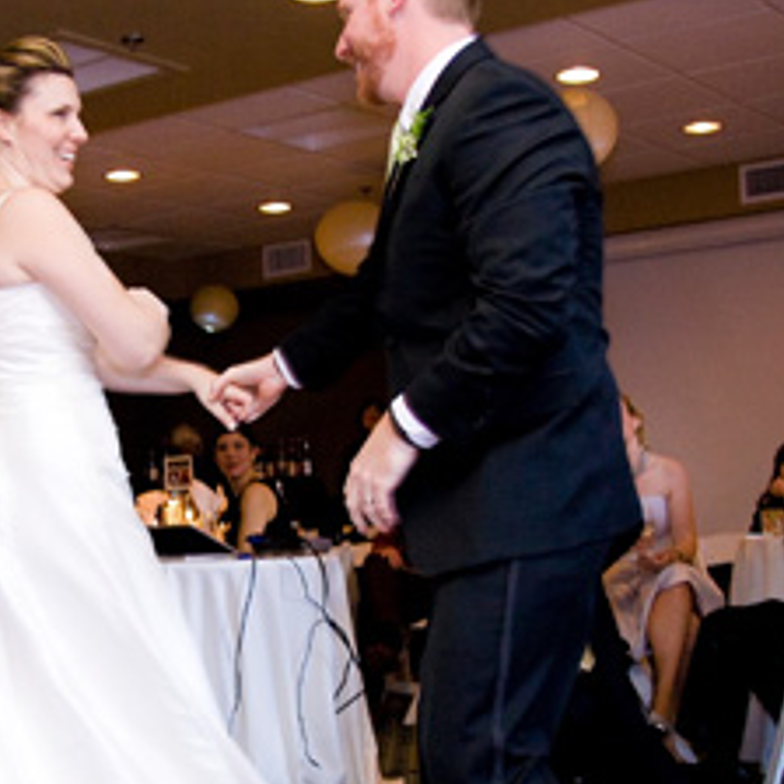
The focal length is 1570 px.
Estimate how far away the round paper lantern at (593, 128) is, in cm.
715.2
